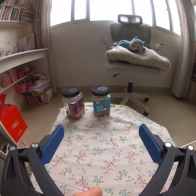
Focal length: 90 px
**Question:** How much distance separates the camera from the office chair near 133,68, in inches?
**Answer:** 25.5 in.

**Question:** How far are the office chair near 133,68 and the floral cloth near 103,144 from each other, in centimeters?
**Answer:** 56.8 cm.

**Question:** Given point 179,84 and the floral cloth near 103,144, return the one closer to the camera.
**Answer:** The floral cloth near 103,144.

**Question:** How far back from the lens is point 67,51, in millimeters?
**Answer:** 1172 mm.

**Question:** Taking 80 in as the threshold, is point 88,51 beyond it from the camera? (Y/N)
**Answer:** N.

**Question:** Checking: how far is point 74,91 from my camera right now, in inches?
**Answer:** 17.8 in.

